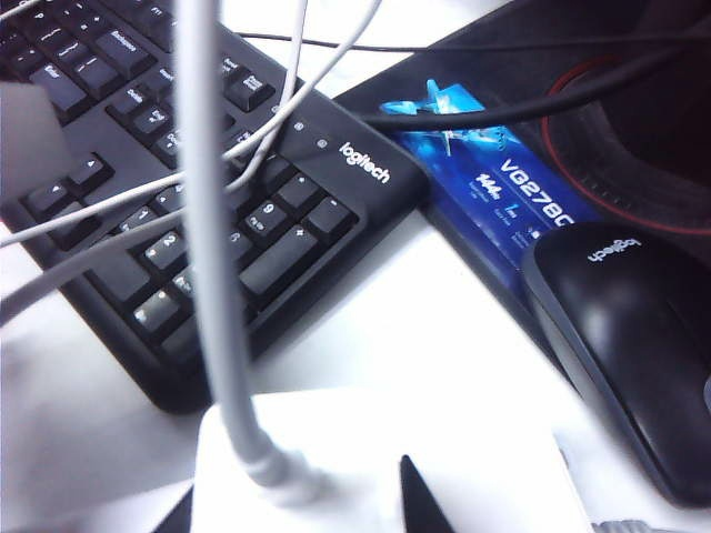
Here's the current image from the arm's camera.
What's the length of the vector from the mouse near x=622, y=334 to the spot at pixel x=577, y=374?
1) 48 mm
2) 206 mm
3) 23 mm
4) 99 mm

3

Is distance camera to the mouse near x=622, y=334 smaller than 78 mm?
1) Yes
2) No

2

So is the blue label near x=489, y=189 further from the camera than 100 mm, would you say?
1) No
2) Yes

2

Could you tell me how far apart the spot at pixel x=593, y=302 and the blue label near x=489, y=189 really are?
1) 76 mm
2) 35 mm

1

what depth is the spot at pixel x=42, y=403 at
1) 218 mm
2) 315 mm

1

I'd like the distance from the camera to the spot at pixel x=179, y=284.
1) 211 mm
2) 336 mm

1

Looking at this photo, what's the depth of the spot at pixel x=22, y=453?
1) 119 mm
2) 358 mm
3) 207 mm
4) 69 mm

3

